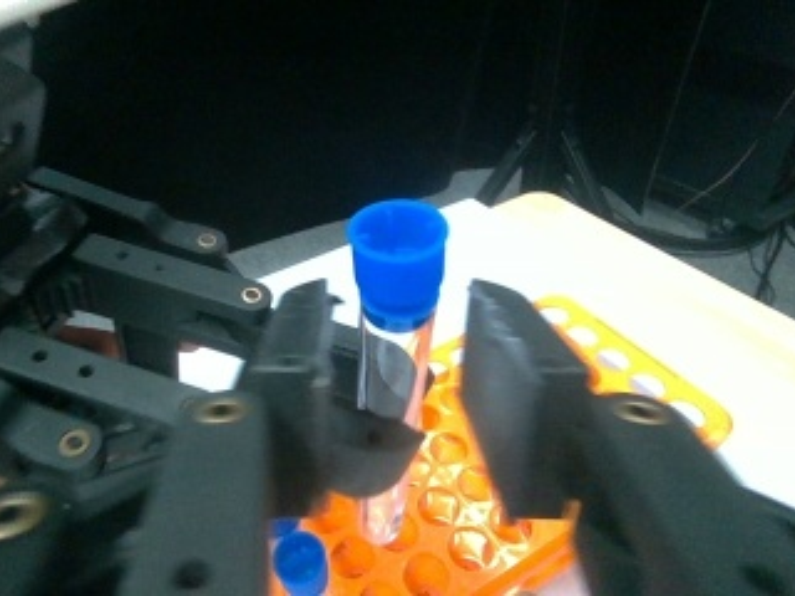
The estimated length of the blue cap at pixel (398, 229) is 2 centimetres.
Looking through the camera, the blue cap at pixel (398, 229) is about 9 centimetres away.
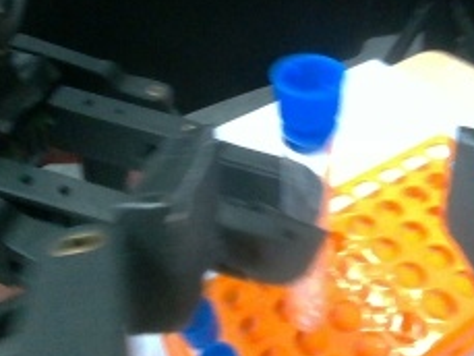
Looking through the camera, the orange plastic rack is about 24 centimetres away.
